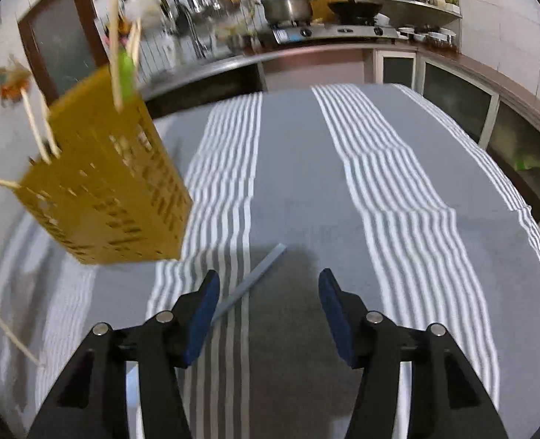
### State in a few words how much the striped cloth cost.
Can't tell from the photo.

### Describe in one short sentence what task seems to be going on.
A gripper seems to be about to pick up a thin stick from the striped surface.

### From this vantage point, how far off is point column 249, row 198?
212 mm.

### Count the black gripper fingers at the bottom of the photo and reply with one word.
Two

